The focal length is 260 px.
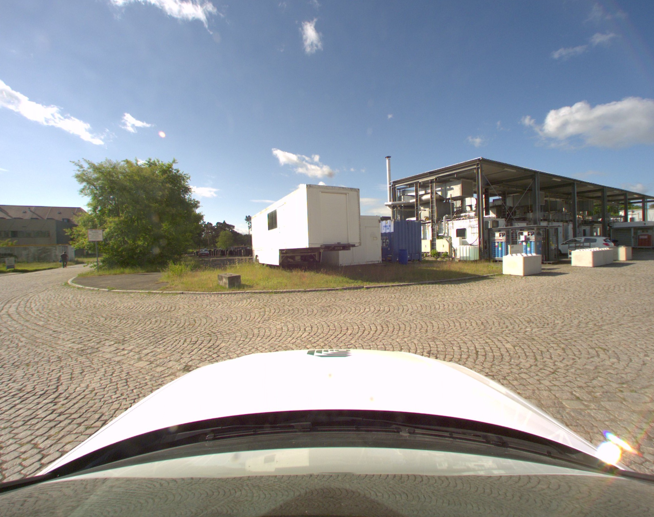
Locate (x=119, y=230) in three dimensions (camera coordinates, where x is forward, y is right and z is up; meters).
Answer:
(18.69, -14.80, 1.98)

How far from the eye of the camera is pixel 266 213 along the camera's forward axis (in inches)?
615

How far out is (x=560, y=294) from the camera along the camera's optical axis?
7.28m

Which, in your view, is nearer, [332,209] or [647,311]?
[647,311]

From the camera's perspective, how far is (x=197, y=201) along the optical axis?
31.5 m

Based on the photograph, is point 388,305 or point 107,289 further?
point 107,289

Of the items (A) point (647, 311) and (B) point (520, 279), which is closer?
(A) point (647, 311)

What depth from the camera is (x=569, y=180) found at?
80.2 feet

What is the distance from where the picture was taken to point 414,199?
23787 millimetres

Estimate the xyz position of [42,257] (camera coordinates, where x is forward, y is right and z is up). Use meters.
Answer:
(34.97, -37.80, 0.19)

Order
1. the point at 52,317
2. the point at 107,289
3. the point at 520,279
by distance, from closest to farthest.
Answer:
the point at 52,317, the point at 520,279, the point at 107,289

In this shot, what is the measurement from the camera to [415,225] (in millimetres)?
17488

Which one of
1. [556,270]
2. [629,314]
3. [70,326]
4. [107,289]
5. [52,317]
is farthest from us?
[556,270]

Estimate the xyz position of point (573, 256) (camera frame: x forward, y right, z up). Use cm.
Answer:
(1396, 1288, 9)

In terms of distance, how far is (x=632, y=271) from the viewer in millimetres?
11363

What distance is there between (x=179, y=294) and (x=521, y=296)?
35.5 ft

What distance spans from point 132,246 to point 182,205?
9.74 meters

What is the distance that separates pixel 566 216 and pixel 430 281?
35.8 metres

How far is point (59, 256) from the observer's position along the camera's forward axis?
35768 millimetres

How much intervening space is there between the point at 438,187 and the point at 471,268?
11.2 m

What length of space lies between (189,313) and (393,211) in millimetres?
16472

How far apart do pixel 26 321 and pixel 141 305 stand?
231 cm

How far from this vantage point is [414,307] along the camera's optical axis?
6329 millimetres
